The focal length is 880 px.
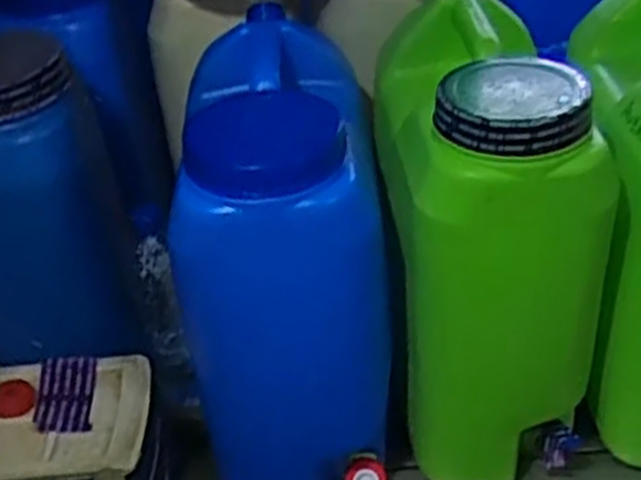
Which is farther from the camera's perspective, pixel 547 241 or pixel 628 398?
pixel 628 398

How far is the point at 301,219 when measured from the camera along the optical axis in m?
0.681

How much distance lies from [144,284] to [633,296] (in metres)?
0.497

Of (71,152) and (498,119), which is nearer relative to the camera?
(498,119)

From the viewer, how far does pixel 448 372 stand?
2.709ft

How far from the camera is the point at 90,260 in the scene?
0.913m

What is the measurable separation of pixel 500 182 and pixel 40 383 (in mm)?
502

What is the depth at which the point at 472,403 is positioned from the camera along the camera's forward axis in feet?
2.781

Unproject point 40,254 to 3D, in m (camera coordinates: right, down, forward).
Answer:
(-0.275, 0.014, 0.881)

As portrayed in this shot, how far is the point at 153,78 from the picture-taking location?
1.106 metres

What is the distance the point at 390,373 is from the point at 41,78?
422 mm

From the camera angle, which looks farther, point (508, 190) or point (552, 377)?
point (552, 377)

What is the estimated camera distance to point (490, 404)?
0.851 m

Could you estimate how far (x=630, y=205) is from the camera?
0.744 m

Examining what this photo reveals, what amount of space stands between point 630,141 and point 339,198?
295 mm

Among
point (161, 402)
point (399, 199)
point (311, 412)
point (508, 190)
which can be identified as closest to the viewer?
point (508, 190)

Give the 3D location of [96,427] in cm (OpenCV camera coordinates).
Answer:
(-21.0, 17.7, 84.2)

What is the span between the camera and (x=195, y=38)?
1.032 m

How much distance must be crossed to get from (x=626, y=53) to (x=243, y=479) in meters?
0.600

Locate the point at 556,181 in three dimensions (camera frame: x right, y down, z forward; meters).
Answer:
(0.183, -0.045, 0.680)

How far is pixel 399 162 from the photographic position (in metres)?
0.773

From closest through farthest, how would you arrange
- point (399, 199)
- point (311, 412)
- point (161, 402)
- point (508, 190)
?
point (508, 190)
point (399, 199)
point (311, 412)
point (161, 402)

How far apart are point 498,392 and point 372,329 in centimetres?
14.4
